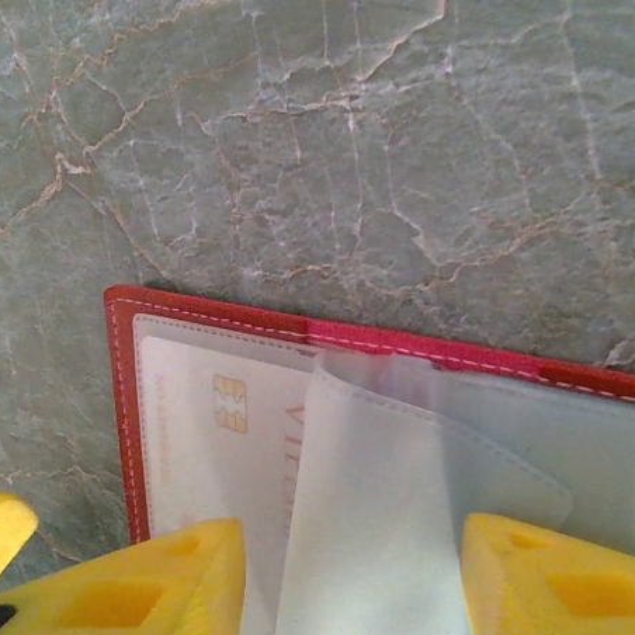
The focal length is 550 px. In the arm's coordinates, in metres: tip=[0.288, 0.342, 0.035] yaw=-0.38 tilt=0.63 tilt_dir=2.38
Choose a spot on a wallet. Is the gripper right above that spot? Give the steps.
Wallet: at (353, 441)
Spot straight below the gripper: (377, 515)
Error right in the picture ≈ -0.005 m
Error up in the picture ≈ 0.013 m
Picture right, in the arm's axes = (cos(yaw), sin(yaw)) = (cos(-0.38), sin(-0.38)) = (0.929, -0.371)
Picture up, in the arm's axes = (-sin(yaw), cos(yaw)) = (0.371, 0.929)
Move = error right · picture right + error up · picture up = -0.005 · (0.929, -0.371) + 0.013 · (0.371, 0.929) = (0.000, 0.014) m
Target = tip + move = (0.288, 0.342) + (0.000, 0.014) = (0.288, 0.356) m
Distance to move = √(0.000² + 0.014²) = 0.014 m
Lined up (within 0.02 m)? 0.014 < 0.02, so yes
